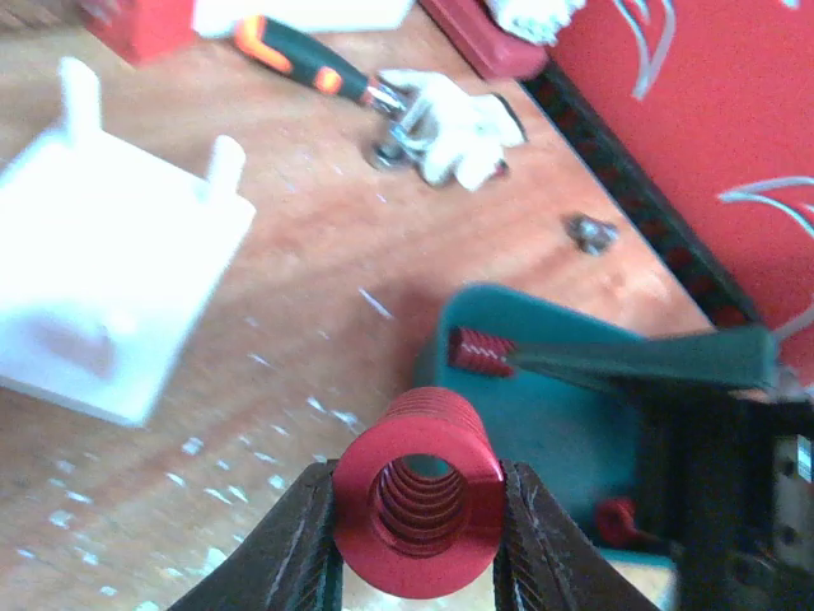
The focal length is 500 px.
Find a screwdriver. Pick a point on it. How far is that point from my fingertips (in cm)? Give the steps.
Where the fingertips would meet: at (419, 486), depth ≈ 9.5 cm
Screwdriver: at (289, 51), depth ≈ 40.4 cm
Forward = object depth - fingertip depth = 40.4 - 9.5 = 30.9 cm
Right of the fingertips ≈ -10.4 cm
Down from the fingertips ≈ -24.7 cm
Straight-line distance = √(forward² + right² + down²) = √(30.9² + (-10.4)² + (-24.7)²) = 40.9 cm
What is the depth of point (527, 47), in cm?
59.3
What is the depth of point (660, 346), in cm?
15.7
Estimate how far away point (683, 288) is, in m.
0.628
